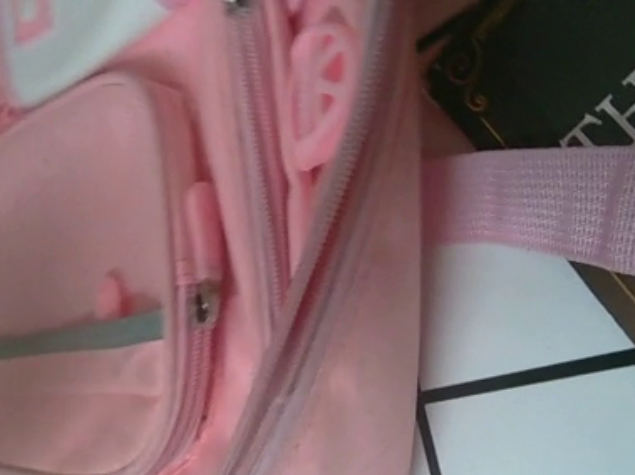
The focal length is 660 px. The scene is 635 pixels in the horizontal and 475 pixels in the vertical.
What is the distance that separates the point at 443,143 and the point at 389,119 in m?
0.033

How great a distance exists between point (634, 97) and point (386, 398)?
94mm

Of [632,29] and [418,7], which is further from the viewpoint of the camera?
[418,7]

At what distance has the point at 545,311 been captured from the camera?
0.172m

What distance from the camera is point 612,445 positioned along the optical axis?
160 mm

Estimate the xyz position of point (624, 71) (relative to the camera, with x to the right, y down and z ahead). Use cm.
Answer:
(6.8, -3.7, 15.3)

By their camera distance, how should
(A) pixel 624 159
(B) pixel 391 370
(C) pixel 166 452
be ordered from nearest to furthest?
(A) pixel 624 159 < (B) pixel 391 370 < (C) pixel 166 452

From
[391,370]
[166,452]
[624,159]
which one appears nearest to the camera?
[624,159]

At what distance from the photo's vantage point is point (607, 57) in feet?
0.511

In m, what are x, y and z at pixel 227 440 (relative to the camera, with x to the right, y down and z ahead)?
(-0.028, 0.063, 0.198)

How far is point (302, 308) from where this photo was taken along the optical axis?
156 millimetres

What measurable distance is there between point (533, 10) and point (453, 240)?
6.1cm

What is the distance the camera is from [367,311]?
6.60 inches

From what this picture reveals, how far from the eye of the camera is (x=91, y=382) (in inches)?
9.25

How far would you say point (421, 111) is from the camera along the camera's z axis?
0.192m

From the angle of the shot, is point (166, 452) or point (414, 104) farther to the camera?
point (166, 452)

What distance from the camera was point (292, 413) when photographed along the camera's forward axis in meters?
0.158

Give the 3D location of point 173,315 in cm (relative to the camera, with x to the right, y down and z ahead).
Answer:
(-4.5, 2.4, 20.2)

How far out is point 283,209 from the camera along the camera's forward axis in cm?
19.1

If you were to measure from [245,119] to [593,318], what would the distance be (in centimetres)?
10.7

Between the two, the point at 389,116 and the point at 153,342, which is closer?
the point at 389,116

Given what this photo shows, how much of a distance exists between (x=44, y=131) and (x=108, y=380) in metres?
0.106
